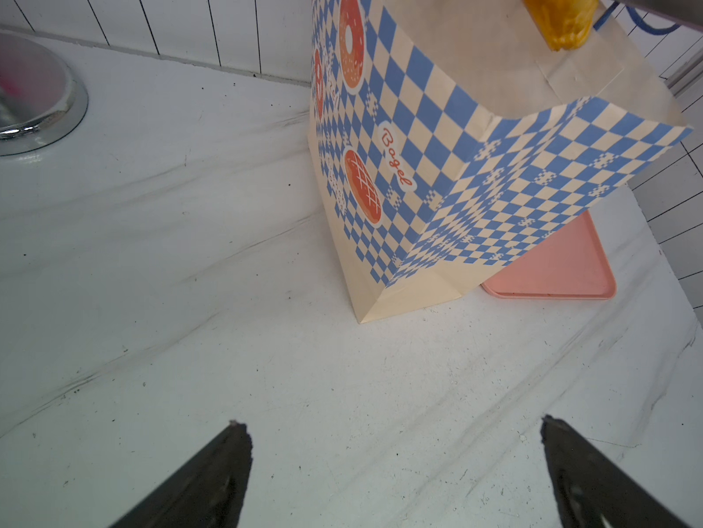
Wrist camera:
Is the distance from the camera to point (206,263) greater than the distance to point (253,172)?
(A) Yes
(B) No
(B) No
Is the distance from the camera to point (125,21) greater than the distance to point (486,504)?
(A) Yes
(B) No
(A) Yes
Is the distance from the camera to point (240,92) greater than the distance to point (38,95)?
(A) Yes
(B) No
(A) Yes
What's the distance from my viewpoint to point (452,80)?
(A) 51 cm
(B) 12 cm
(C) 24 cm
(B) 12 cm
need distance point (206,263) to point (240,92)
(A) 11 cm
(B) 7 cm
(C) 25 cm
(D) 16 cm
(C) 25 cm
